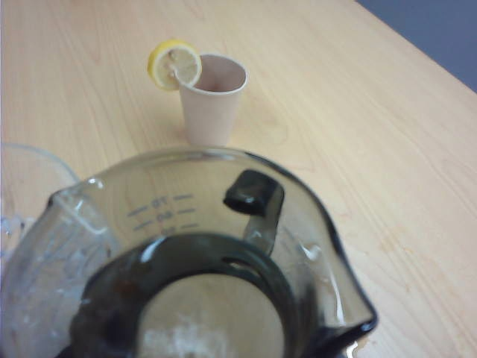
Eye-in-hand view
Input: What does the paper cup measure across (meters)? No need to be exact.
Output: Around 0.06 m
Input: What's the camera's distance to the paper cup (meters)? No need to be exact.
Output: Around 0.34 m
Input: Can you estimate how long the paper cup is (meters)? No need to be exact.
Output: Around 0.11 m
